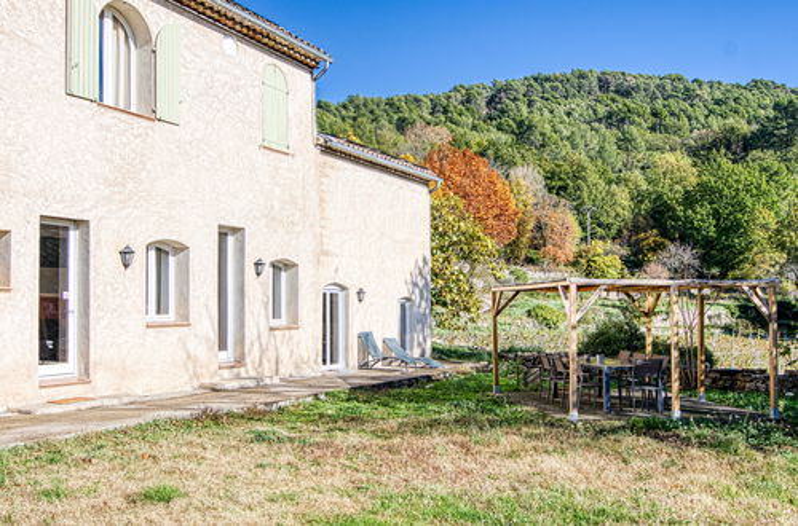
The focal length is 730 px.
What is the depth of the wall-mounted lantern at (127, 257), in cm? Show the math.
Edge pixels: (126, 245), (126, 269)
Actual size ~ 38.0 cm
Size in the image = 269 - 245 = 24 px
Distance = focal length * actual size / size in the image = 730 * 38.0 / 24 = 1155.8 cm
